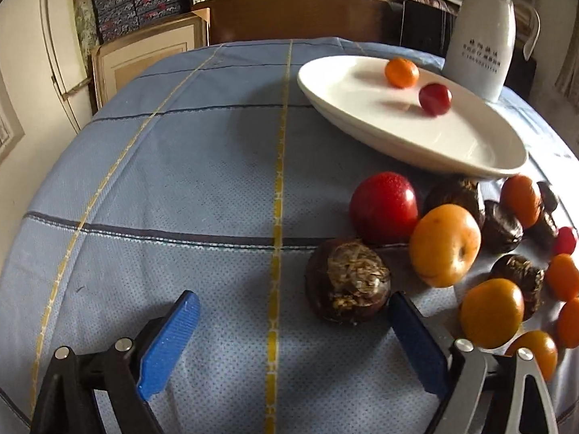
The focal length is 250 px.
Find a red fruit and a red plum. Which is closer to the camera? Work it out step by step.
Red fruit: at (385, 206), depth ≈ 11.5 cm
Red plum: at (434, 98), depth ≈ 21.1 cm
Comparison: 11.5 < 21.1
Closer: red fruit
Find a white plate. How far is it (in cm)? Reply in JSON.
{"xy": [458, 144], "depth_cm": 19.6}
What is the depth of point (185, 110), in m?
0.239
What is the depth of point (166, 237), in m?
0.139
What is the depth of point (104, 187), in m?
0.166
